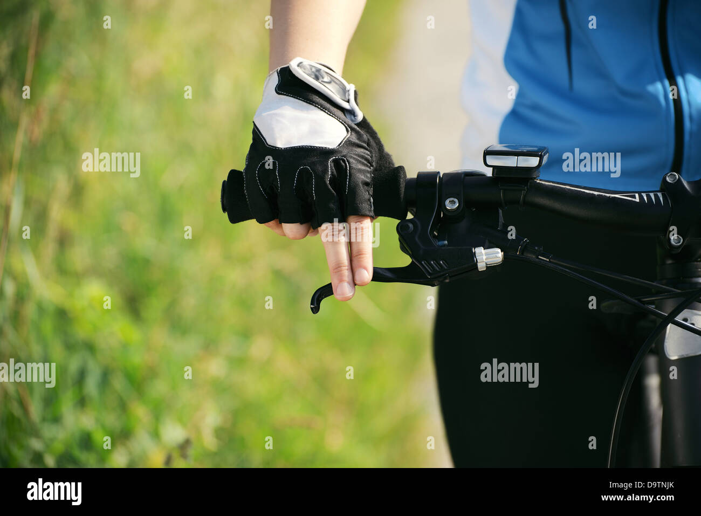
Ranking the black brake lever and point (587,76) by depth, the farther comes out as point (587,76).
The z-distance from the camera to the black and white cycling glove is 643 millimeters.
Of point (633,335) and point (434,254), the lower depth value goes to point (434,254).
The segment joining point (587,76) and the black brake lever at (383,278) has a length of 271 millimeters.
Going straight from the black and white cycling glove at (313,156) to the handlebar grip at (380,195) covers 60 millimeters.
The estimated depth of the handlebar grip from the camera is 672 millimeters.
